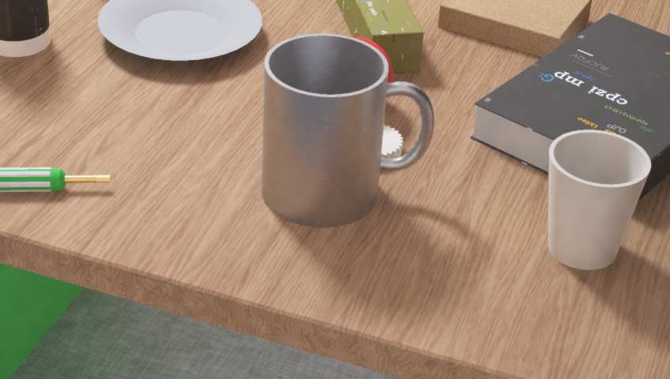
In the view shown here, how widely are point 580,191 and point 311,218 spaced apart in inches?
7.56

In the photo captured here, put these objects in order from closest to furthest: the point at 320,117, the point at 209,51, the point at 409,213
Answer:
the point at 320,117, the point at 409,213, the point at 209,51

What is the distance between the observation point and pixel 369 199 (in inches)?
39.05

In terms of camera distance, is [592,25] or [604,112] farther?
[592,25]

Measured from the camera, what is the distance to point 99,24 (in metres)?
1.172

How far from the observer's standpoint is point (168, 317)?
223.3 centimetres

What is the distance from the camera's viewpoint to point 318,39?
98.8 cm

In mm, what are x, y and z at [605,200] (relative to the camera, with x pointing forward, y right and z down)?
(913, 180, 7)

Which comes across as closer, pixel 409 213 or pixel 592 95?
pixel 409 213

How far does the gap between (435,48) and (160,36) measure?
0.239 metres

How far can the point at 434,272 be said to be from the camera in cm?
94.9

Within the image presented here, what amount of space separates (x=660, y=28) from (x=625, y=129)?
0.780 feet

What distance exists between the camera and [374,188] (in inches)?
39.15

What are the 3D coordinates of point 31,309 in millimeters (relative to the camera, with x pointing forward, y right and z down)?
(2115, -468, 184)

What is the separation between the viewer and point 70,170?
102.5cm

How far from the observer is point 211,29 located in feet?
3.939

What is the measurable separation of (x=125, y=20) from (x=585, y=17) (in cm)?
41.1
